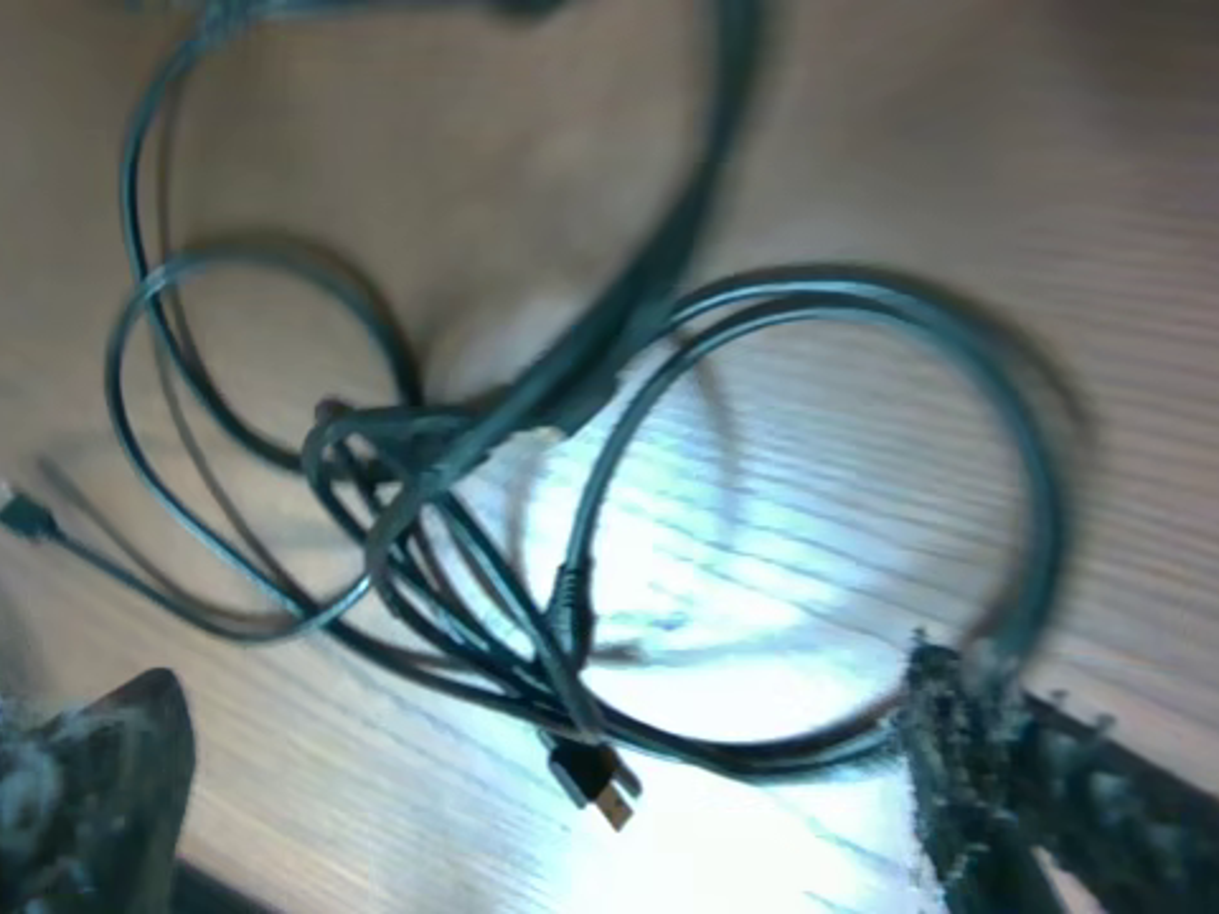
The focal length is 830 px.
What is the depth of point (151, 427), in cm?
32.3
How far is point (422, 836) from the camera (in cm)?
31.3
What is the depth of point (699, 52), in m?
0.216
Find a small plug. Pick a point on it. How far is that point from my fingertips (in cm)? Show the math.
Where the fingertips would meet: pixel (521, 755), depth: about 9.5 cm
Small plug: pixel (600, 785), depth: about 26.7 cm
Ahead = object depth - fingertip depth = 26.7 - 9.5 = 17.2 cm
Right of the fingertips: about 2.5 cm
Down from the fingertips: about 7.3 cm
Straight-line distance = sqrt(ahead^2 + right^2 + down^2) = sqrt(17.2^2 + 2.5^2 + 7.3^2) = 18.9 cm
